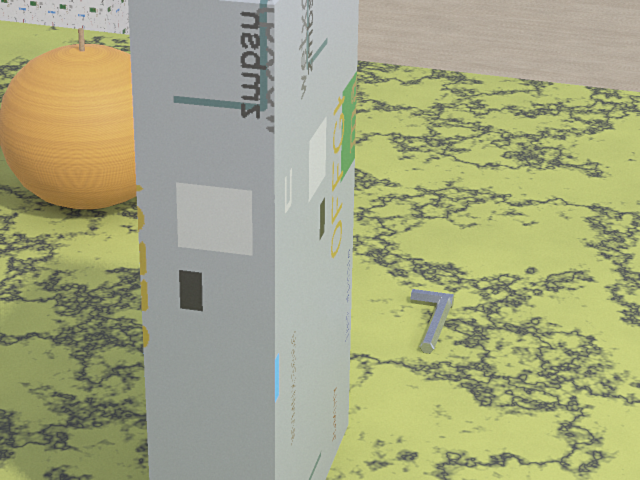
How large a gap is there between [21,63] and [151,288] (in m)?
0.499

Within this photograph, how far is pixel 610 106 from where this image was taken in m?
0.820

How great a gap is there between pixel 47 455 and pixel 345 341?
0.357 feet

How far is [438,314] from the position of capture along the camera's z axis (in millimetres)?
591

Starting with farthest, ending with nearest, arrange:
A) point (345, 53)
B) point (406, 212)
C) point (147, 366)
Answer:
point (406, 212), point (345, 53), point (147, 366)

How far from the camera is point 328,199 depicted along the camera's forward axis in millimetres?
449

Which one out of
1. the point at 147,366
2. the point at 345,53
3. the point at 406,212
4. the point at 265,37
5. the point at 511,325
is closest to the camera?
the point at 265,37

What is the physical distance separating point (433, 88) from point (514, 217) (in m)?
0.174

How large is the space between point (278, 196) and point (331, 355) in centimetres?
10.7

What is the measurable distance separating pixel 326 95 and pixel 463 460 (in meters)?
0.148

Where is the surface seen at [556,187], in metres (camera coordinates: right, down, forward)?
(0.114, -0.025, 0.719)

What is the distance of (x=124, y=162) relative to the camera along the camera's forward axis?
655 mm

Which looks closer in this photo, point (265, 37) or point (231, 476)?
point (265, 37)

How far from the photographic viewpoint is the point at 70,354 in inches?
22.43

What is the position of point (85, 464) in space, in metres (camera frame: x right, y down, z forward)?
(-0.079, 0.076, 0.504)

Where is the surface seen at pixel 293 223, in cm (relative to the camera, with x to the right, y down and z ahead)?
(-0.7, -0.4, 40.8)

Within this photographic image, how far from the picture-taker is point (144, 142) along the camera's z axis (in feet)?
1.265

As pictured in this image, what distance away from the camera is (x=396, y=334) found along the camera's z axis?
1.926ft

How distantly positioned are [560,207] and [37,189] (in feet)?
0.789

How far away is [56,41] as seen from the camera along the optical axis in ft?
2.983

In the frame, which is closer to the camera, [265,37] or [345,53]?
[265,37]

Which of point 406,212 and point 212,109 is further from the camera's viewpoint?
point 406,212

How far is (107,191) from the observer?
66.3 cm
